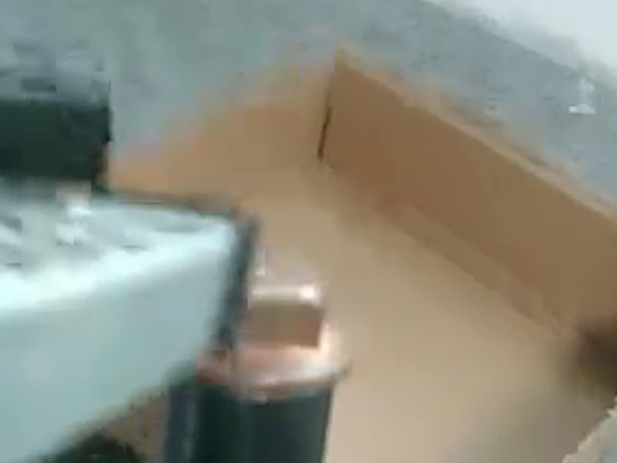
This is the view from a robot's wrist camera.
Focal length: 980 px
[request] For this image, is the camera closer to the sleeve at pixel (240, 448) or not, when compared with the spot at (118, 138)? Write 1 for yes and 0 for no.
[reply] 1
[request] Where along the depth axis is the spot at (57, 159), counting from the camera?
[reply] 10.3 cm
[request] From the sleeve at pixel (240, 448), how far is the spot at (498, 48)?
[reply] 40.0 cm
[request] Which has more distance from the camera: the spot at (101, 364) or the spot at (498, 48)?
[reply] the spot at (498, 48)
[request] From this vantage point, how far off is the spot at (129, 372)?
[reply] 8.0 cm
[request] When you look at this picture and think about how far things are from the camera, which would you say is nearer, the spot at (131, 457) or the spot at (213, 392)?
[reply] the spot at (213, 392)
